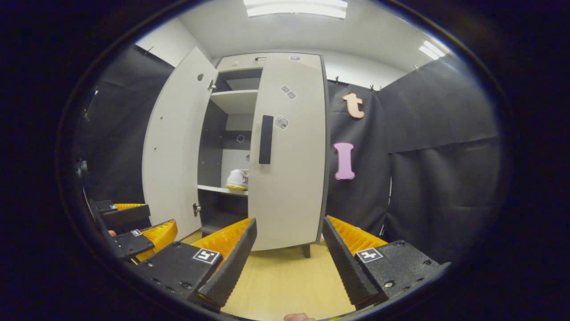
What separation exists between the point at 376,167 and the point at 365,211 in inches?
17.23

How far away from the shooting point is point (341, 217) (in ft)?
3.371

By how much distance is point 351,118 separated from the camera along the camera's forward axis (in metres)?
1.070

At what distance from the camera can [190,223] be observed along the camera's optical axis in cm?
41.0

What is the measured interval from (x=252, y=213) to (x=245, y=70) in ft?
2.318

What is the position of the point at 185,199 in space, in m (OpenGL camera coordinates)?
(-0.363, -0.144, -0.407)

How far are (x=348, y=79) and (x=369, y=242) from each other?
1.585 m

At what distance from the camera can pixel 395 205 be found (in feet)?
3.003

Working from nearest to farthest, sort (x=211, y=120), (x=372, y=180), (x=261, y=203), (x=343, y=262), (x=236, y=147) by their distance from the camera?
(x=343, y=262) → (x=261, y=203) → (x=211, y=120) → (x=236, y=147) → (x=372, y=180)

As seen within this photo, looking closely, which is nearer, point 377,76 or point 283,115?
point 283,115

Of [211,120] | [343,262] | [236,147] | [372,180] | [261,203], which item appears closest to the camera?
[343,262]

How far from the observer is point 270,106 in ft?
1.476

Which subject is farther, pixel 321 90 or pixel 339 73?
pixel 339 73

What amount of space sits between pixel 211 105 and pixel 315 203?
0.663 metres

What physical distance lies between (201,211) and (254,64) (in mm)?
794

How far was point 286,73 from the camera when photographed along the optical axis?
0.471 m

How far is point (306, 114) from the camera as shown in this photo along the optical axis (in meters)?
0.476

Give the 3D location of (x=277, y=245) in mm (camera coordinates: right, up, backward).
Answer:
(-31, -336, -437)

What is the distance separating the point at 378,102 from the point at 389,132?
368 mm

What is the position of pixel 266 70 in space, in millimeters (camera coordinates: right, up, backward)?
(-82, 431, -456)

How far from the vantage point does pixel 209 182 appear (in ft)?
2.028

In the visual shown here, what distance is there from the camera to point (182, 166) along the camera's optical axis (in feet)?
1.312

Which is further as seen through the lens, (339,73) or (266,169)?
(339,73)
